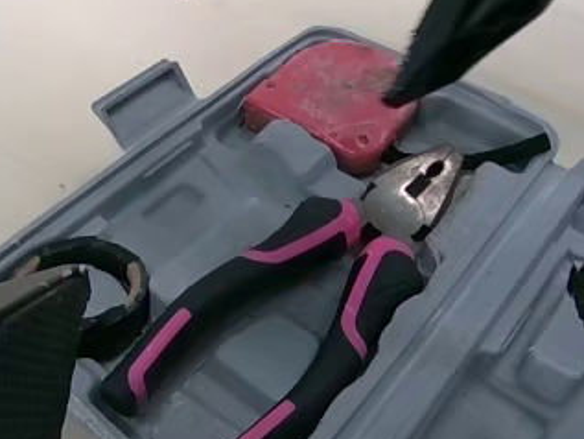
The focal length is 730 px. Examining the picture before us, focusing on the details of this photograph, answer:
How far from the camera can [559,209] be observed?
0.816 ft

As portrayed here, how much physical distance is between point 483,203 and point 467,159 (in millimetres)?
25

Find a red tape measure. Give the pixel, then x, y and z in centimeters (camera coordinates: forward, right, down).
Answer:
(325,98), at (28.5, 1.2, -4.7)

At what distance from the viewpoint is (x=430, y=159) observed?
269 millimetres

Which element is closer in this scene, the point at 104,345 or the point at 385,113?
the point at 104,345

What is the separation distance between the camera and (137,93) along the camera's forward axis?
0.882 feet

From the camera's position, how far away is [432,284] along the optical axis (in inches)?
8.95

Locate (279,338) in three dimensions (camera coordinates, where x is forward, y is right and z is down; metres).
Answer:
(0.216, -0.004, 0.035)

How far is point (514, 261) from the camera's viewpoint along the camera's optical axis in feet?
0.761

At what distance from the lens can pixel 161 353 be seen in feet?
0.667

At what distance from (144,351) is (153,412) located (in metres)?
0.017

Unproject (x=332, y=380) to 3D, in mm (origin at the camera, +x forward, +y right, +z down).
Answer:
(200, 11, 44)

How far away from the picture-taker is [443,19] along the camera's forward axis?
0.164 metres

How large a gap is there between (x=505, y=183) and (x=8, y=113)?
0.198 m

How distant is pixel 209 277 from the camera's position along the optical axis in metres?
0.219

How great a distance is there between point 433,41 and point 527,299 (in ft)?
0.314

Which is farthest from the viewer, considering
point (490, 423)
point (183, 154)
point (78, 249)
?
point (183, 154)

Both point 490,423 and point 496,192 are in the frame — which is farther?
point 496,192
